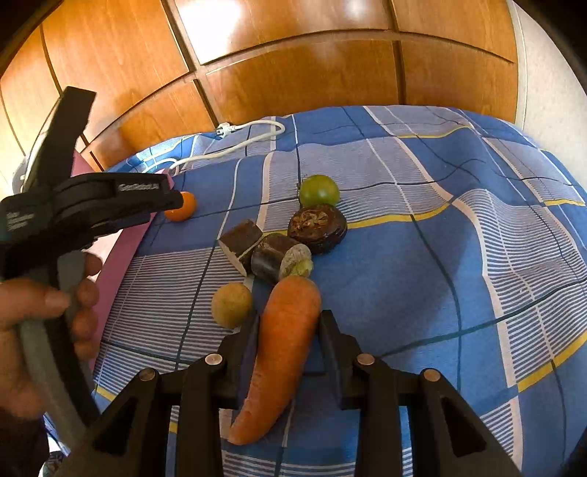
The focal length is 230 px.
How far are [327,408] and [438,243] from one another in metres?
0.127

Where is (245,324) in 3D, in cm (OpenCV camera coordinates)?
(-2.0, 3.3, 10.2)

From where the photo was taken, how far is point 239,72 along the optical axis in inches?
12.30

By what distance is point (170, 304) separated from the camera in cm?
16.1

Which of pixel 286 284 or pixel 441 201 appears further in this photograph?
pixel 441 201

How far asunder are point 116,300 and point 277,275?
0.180 m

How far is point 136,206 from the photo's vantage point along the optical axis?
0.104 m

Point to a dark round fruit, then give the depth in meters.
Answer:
(317, 227), 0.149 meters

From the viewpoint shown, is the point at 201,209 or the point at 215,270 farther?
the point at 201,209

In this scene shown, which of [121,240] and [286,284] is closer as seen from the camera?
[286,284]

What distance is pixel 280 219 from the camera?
19.5 centimetres

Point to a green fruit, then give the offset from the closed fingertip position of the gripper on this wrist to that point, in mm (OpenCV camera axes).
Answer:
(318, 190), offset (23, -88, 43)

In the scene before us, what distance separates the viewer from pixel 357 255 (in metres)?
0.150

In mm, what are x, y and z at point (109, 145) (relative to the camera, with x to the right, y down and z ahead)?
(-462, -284, 391)

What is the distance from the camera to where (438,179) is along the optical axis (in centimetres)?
18.0

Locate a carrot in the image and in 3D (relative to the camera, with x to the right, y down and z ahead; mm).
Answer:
(290, 341), at (1, 40, 101)

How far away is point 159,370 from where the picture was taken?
12.3cm

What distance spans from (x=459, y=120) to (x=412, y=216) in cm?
26.8

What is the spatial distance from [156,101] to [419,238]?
0.524 metres

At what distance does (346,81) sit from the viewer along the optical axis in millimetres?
321

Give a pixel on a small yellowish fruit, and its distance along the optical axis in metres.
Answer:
(232, 305), 0.129 metres
